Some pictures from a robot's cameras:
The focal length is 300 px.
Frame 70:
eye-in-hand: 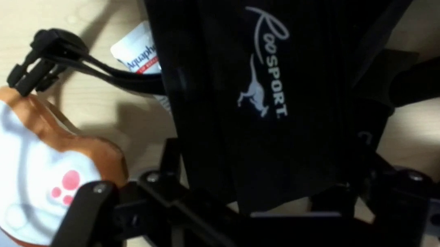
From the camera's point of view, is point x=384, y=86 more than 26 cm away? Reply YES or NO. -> NO.
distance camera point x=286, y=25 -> I'd estimate 13.9 cm.
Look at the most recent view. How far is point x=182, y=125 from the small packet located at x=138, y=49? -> Approximately 6.1 cm.
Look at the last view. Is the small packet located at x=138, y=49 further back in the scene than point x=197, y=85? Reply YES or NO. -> YES.
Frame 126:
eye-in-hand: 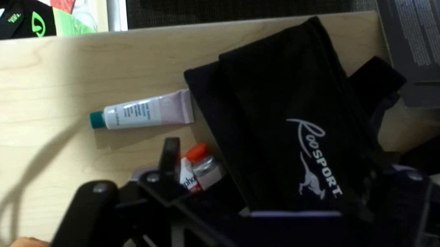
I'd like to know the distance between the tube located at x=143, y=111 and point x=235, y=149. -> Estimated: 6.7 cm.
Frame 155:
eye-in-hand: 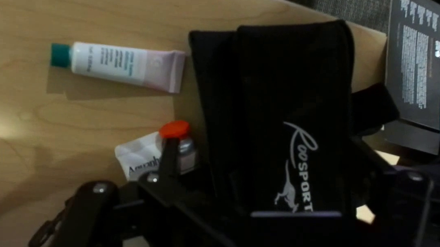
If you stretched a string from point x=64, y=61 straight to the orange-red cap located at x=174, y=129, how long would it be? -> Estimated: 6.7 cm.
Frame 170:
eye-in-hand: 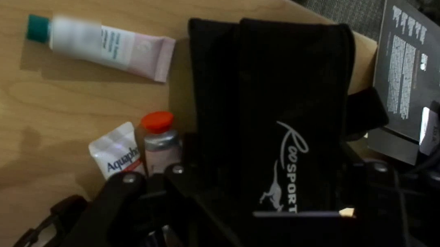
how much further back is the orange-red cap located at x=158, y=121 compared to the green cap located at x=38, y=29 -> Depth difference is 3.5 cm.
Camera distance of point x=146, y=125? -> 16.0 cm, roughly.
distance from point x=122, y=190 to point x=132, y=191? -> The distance is about 0.4 cm.
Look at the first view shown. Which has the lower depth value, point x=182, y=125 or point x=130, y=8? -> Point x=182, y=125, I think.
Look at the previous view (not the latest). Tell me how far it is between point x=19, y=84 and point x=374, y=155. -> Roughly 17.4 cm.
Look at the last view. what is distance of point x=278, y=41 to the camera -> Estimated at 15.8 cm.
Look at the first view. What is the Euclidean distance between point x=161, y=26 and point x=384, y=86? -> I get 13.2 cm.
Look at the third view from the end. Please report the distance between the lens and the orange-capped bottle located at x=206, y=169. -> Approximately 20.3 cm.
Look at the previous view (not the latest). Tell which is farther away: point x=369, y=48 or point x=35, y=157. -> Point x=369, y=48 is the more distant one.
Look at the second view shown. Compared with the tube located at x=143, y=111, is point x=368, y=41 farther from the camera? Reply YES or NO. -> YES.
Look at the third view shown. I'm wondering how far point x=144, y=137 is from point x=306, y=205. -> approx 10.5 cm
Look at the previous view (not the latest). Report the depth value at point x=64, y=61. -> Roughly 14.1 cm.
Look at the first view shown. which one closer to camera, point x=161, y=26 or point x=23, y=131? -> Point x=161, y=26, it seems.
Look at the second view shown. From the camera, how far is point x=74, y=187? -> That's 20.5 cm.
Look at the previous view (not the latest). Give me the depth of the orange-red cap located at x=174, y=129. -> I'd estimate 17.2 cm.
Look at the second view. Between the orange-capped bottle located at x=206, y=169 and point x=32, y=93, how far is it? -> About 13.1 cm, straight-line.
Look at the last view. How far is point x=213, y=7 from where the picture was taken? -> The depth is 17.0 cm.
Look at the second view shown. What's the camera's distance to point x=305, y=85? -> It's roughly 19.4 cm from the lens.
